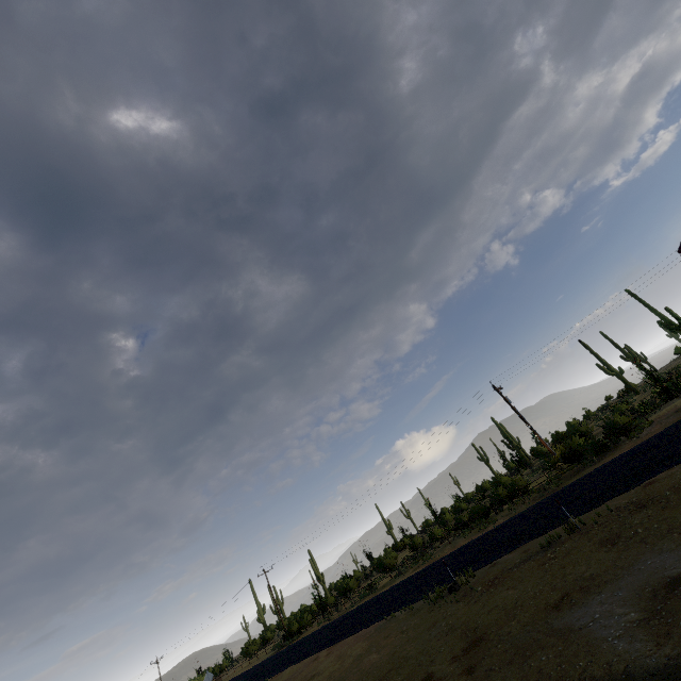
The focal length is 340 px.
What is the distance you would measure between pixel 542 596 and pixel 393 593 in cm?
1904

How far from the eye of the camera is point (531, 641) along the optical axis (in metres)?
8.14

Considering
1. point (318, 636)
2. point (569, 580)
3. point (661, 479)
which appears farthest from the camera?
point (318, 636)

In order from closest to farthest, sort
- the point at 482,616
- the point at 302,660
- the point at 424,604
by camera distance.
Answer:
1. the point at 482,616
2. the point at 424,604
3. the point at 302,660

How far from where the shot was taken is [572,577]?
965 centimetres

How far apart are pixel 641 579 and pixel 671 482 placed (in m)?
5.49

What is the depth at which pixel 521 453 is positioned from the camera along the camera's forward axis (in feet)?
164

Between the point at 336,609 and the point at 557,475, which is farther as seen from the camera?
the point at 336,609

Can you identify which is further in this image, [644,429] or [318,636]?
[318,636]

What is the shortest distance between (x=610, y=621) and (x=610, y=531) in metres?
4.90

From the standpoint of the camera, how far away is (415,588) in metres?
21.2

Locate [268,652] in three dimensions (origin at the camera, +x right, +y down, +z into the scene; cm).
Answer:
(-922, 4010, 4372)

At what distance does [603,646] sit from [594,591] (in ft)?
7.76

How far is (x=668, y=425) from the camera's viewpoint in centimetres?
1909

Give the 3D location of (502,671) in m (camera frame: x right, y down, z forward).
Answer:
(3.68, 7.52, 7.72)

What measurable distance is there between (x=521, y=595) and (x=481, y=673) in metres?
3.30

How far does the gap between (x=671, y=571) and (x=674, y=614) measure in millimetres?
1522

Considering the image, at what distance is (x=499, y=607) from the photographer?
35.9 feet

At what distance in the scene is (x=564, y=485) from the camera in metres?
21.9

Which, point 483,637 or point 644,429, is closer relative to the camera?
point 483,637

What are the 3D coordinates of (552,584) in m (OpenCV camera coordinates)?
(6.23, 7.17, 10.00)

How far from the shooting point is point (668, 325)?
38.0 metres

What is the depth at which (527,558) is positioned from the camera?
1330 cm
